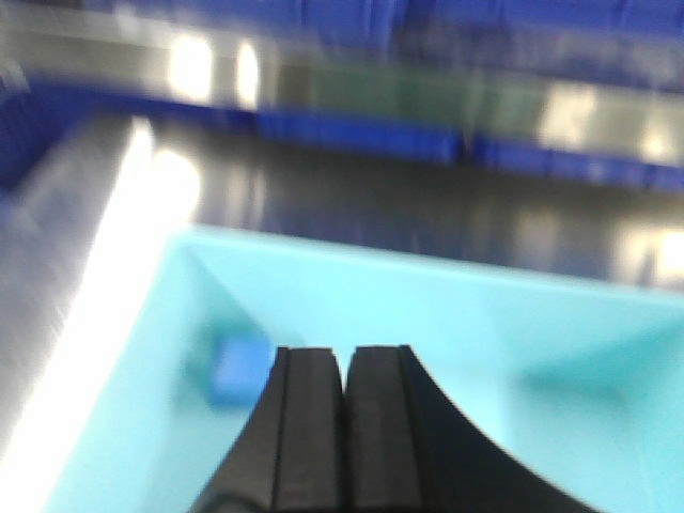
How distant is point (555,415) from the blue block seen at (237,370) (centimeters)?
~21.2cm

Check: the blue block seen at (237,370) nearer than 10cm to camera? (Y/N)
N

Camera distance of point (663,148) (centimeters)?
~50.1cm

